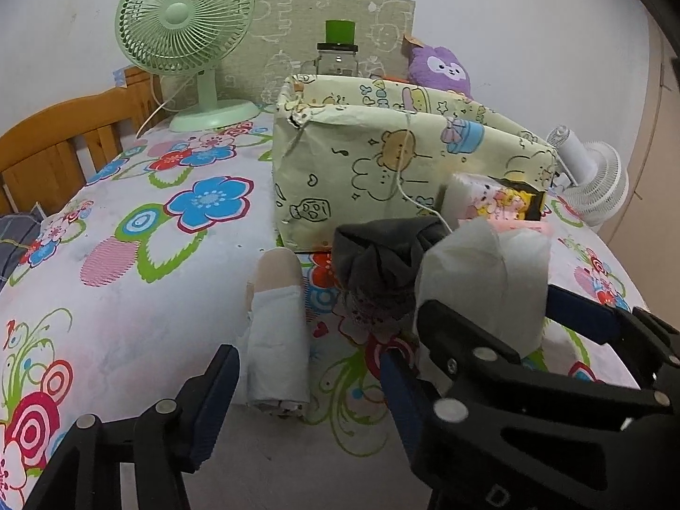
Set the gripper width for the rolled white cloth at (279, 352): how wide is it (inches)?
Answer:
1.2 inches
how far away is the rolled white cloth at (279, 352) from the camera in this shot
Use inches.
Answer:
4.9 inches
